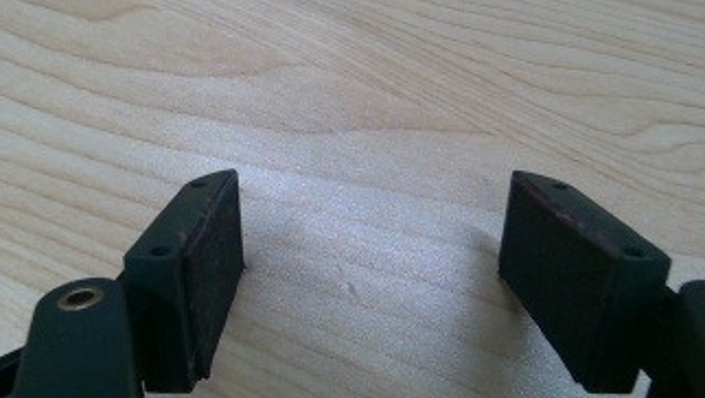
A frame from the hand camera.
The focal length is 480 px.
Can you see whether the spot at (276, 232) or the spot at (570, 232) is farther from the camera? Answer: the spot at (276, 232)
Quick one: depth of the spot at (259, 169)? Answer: 12.1 cm
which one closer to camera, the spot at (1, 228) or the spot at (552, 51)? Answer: the spot at (1, 228)
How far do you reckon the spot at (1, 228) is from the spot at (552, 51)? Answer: 15.7 cm
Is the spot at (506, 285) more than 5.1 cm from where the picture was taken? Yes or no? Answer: yes
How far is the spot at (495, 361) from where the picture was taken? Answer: 10.2 cm
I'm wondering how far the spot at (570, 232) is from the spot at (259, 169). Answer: 7.5 cm
